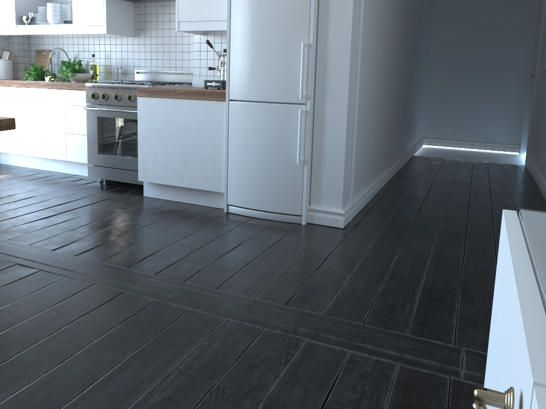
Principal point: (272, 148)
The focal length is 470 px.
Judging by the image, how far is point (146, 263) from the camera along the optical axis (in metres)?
2.45

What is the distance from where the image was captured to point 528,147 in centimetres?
576

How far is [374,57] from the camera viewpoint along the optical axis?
3.65m

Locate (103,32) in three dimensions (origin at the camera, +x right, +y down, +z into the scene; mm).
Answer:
(-1534, -1056, 4255)

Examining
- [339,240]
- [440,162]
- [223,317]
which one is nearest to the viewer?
[223,317]

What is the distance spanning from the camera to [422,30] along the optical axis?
20.5 feet

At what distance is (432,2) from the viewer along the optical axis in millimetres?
7028

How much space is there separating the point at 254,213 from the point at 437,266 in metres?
1.29

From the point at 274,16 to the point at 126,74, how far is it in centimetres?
220

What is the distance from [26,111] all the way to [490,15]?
6.27 meters

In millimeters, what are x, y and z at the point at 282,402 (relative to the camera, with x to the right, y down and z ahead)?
(30, 773, 1429)

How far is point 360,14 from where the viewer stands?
3.10m

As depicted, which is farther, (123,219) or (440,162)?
(440,162)

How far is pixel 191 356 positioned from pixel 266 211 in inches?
65.0

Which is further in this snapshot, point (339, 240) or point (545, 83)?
point (545, 83)

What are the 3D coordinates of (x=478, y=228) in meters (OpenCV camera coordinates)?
(1.41, 0.55, 3.23)

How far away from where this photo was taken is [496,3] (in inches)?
270

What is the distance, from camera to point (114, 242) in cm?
274

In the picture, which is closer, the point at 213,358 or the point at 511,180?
the point at 213,358

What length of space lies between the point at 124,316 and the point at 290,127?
5.37 ft

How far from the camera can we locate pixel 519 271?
2.03ft

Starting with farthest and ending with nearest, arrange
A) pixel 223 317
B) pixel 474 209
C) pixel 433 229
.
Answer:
1. pixel 474 209
2. pixel 433 229
3. pixel 223 317

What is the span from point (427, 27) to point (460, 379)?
5.97 meters
